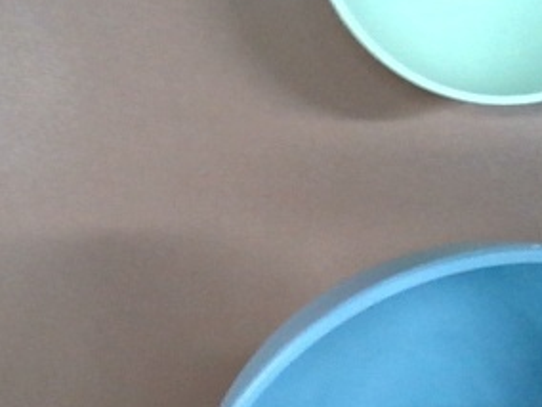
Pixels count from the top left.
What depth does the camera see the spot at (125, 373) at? 306 millimetres
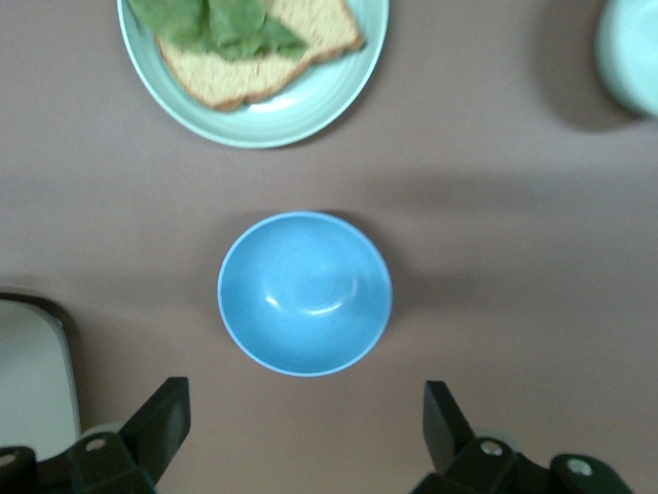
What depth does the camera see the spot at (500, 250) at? 351 millimetres
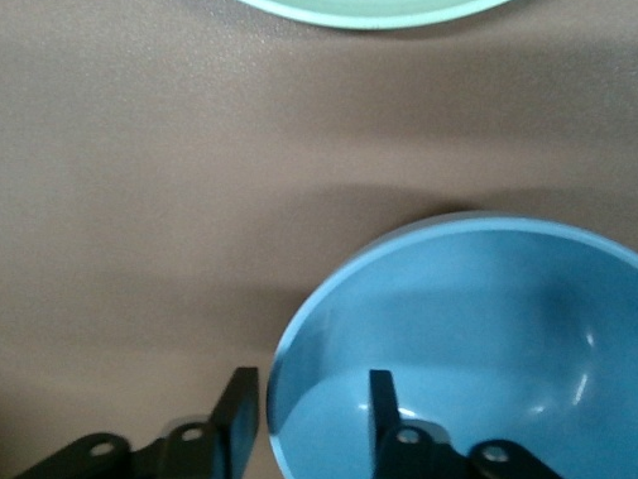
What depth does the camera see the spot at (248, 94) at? 177 millimetres
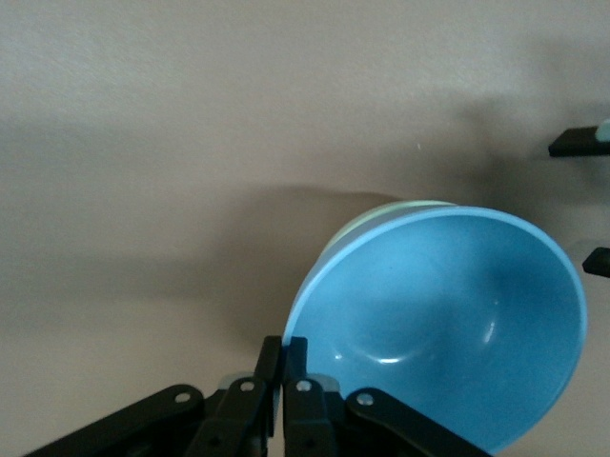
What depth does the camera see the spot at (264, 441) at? 120 millimetres
